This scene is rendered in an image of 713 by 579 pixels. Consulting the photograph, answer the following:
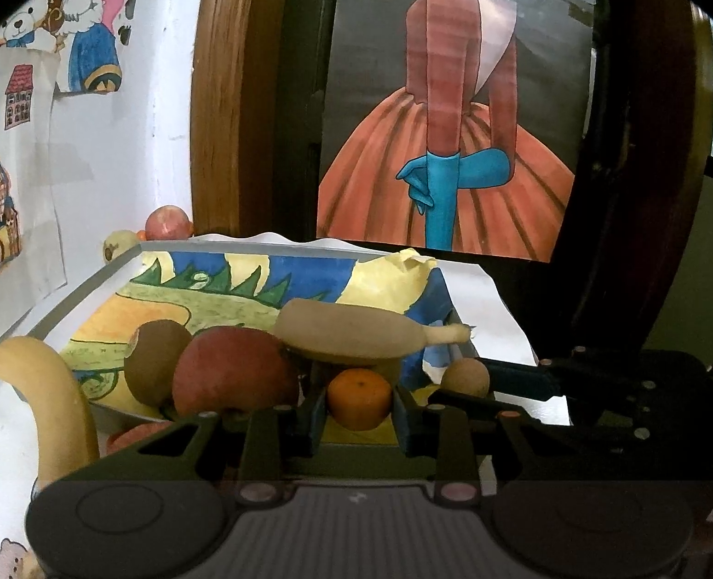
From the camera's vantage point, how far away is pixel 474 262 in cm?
78.0

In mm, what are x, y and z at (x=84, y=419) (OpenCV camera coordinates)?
(-135, 61, 119)

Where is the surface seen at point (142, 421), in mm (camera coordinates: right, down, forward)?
(-114, 68, 144)

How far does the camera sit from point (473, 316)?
343 mm

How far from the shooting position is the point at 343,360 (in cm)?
15.9

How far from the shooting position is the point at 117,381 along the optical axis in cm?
20.3

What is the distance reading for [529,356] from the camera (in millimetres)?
284

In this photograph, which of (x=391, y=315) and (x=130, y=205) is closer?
(x=391, y=315)

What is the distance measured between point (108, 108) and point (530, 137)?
2.548 feet

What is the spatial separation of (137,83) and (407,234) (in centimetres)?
60.3

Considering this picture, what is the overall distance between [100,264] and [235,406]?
1.124ft

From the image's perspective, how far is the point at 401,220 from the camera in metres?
0.725

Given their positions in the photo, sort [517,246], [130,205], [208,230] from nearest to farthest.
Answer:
[130,205] → [208,230] → [517,246]

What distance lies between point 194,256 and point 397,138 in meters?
0.466

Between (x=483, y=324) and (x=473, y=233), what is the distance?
0.461 m

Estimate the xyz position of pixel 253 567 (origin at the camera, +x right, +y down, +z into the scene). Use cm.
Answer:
(-1.5, 4.1, 3.6)

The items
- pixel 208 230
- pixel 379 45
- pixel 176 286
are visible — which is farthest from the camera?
pixel 379 45

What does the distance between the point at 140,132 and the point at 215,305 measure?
0.307 metres

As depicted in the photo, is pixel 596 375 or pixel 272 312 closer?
pixel 596 375

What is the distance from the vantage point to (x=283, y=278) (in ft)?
1.204

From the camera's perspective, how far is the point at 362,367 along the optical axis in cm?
16.0

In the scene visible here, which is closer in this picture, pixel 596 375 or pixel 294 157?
pixel 596 375

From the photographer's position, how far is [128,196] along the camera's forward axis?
0.385 meters
